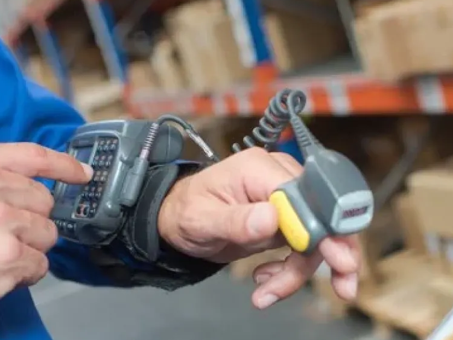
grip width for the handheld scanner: 49 mm
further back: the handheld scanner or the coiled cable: the coiled cable
